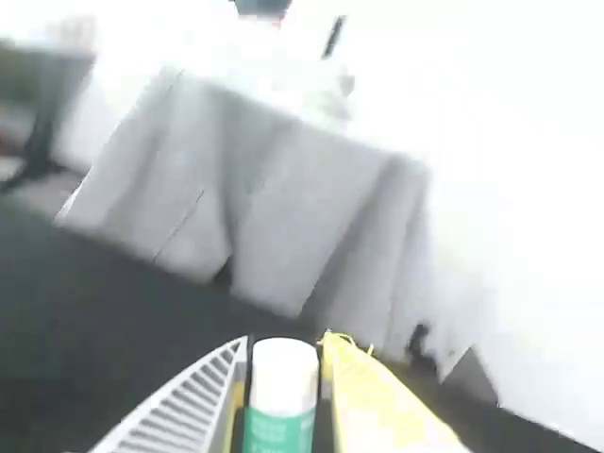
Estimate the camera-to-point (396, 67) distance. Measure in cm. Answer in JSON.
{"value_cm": 186.8}
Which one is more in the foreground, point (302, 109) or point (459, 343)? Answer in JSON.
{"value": "point (302, 109)"}
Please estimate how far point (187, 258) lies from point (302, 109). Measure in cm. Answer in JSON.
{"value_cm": 28.3}
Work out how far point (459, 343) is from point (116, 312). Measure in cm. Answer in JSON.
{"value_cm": 143.4}
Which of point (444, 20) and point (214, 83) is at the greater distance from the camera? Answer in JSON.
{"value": "point (444, 20)"}
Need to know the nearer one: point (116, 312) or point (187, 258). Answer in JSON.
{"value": "point (116, 312)"}
